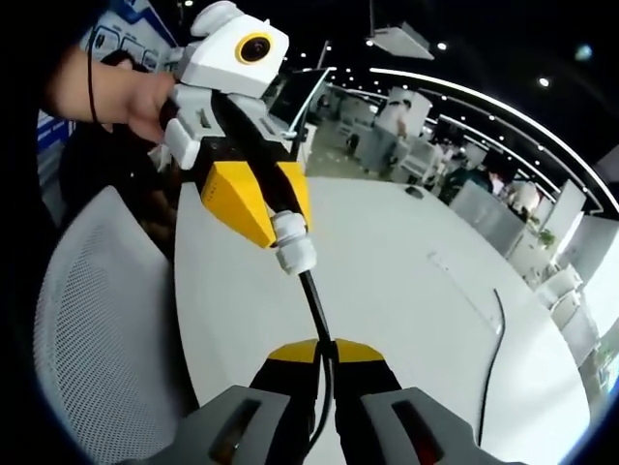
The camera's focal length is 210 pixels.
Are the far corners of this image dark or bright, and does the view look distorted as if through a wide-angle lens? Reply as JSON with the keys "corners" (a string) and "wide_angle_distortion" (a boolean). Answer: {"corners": "dark", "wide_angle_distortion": true}
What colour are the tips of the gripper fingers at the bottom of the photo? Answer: Yellow
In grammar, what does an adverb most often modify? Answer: An adverb most often modifies a verb, though it can also modify an adjective or another adverb.
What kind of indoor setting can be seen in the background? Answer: An open-plan office
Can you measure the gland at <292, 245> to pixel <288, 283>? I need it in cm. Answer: 24.0cm.
